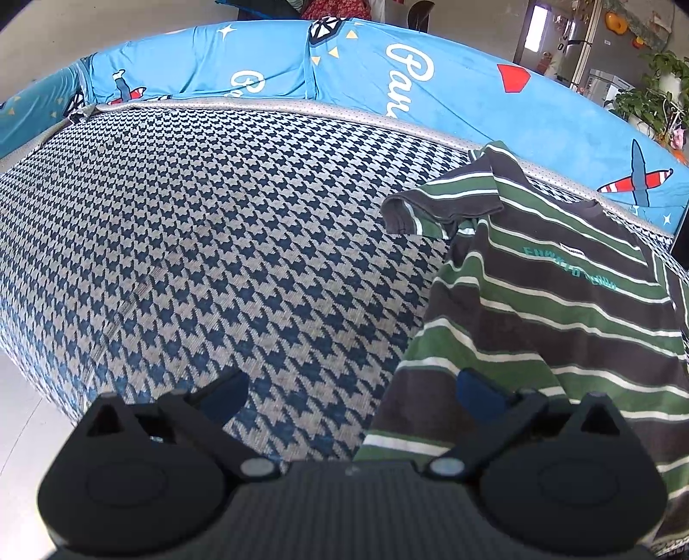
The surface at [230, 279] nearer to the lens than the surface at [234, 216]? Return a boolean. True
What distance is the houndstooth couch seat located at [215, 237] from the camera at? 28.2 cm.
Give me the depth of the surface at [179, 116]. 46.4 cm.
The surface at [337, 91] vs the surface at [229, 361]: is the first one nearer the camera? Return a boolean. False
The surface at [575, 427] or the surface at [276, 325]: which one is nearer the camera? The surface at [575, 427].
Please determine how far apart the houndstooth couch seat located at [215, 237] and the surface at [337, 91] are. 35.8 cm.
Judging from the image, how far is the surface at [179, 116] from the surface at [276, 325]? 50.6 cm.
